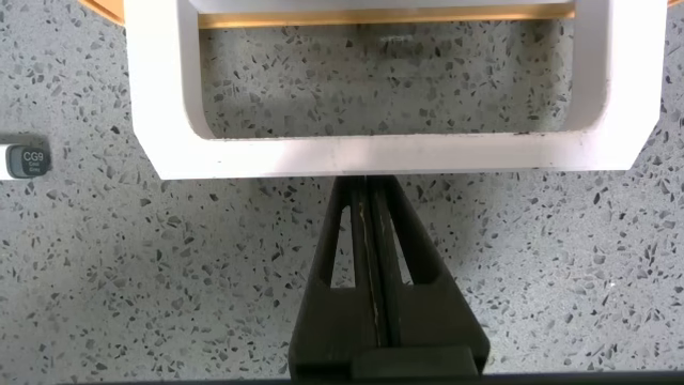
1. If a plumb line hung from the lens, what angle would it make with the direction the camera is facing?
4 deg.
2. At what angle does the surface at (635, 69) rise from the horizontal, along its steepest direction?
5 deg.
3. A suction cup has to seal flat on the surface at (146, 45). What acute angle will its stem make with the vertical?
16 deg.
